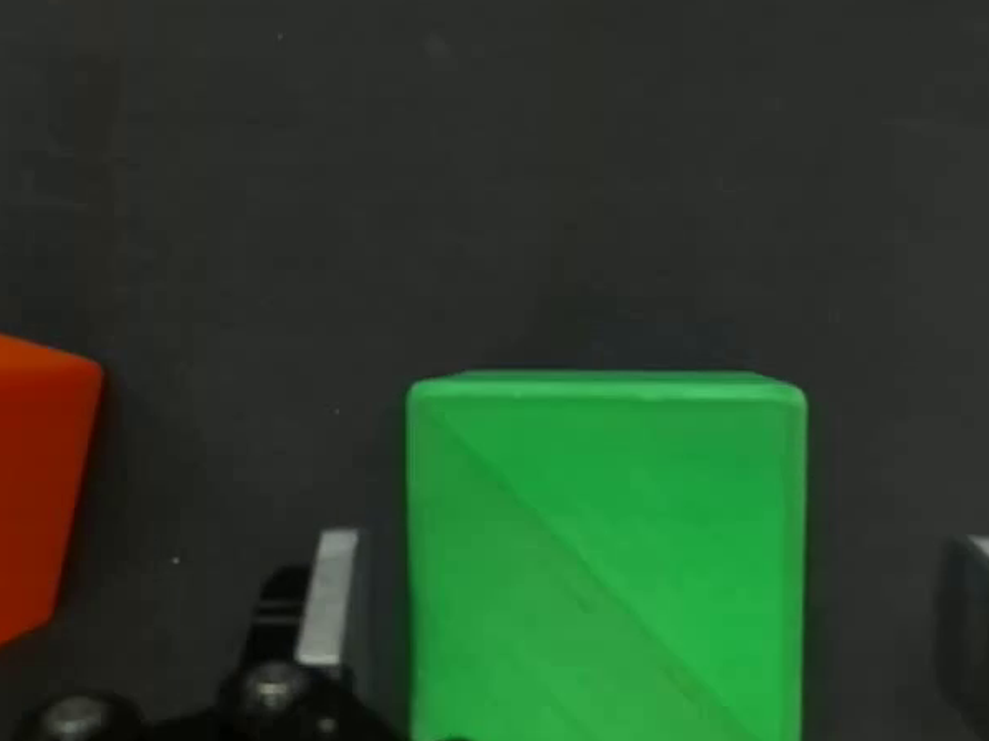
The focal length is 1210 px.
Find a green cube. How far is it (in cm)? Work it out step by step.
Position in the image: (602, 485)
Opposite edges: (410, 572), (802, 576)
Size in the image = sqrt((802 - 410)^2 + (576 - 572)^2) = 392 px
Actual size: about 5.1 cm
Distance from the camera = focal length * actual size / size in the image = 1210 * 5.1 / 392 = 15.7 cm
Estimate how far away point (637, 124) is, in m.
0.203
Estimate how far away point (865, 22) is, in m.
0.196
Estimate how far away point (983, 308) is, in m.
0.197
